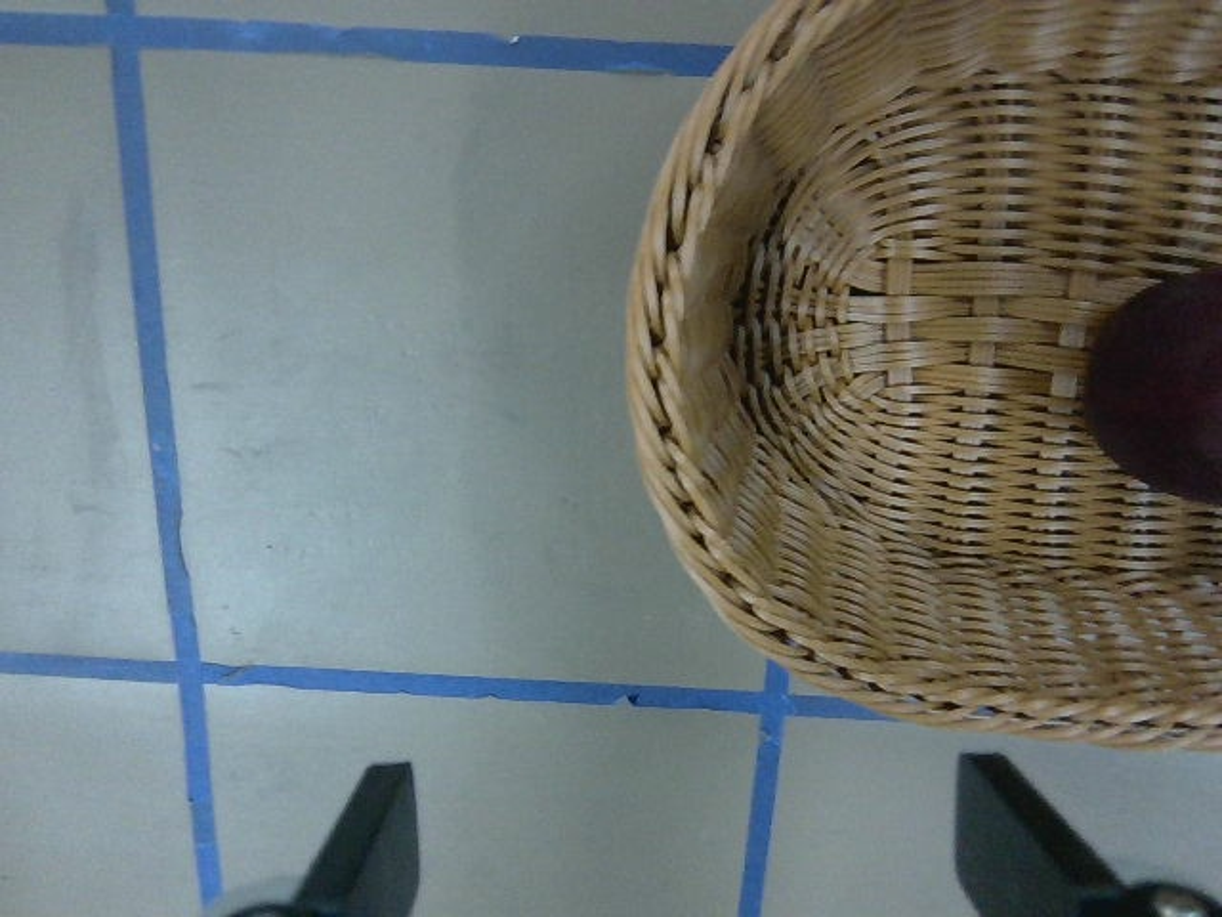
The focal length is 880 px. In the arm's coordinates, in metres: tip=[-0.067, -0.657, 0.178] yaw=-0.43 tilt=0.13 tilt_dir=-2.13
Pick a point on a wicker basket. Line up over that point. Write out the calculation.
Wicker basket: pixel (913, 195)
Spot straight below the gripper: (656, 510)
Offset right in the image: about 0.085 m
Offset up in the image: about 0.112 m
Image right, in the arm's axes = (cos(yaw), sin(yaw)) = (cos(-0.43), sin(-0.43)) = (0.909, -0.417)
Image up, in the arm's axes = (-sin(yaw), cos(yaw)) = (0.417, 0.909)
Move = offset right * image right + offset up * image up = 0.085 * (0.909, -0.417) + 0.112 * (0.417, 0.909) = (0.124, 0.066) m
Target = tip + move = (-0.067, -0.657) + (0.124, 0.066) = (0.057, -0.591) m
Distance to move = sqrt(0.124^2 + 0.066^2) = 0.140 m
Lined up already (within 0.02 m)? 0.140 >= 0.02, so no
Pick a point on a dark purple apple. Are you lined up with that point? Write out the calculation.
Dark purple apple: pixel (1156, 358)
Spot straight below the gripper: (656, 510)
Offset right in the image: about 0.145 m
Offset up in the image: about 0.062 m
Image right, in the arm's axes = (cos(yaw), sin(yaw)) = (cos(-0.43), sin(-0.43)) = (0.909, -0.417)
Image up, in the arm's axes = (-sin(yaw), cos(yaw)) = (0.417, 0.909)
Move = offset right * image right + offset up * image up = 0.145 * (0.909, -0.417) + 0.062 * (0.417, 0.909) = (0.158, -0.004) m
Target = tip + move = (-0.067, -0.657) + (0.158, -0.004) = (0.091, -0.661) m
Distance to move = sqrt(0.158^2 + (-0.004)^2) = 0.158 m
Lined up (within 0.02 m)? 0.158 >= 0.02, so no
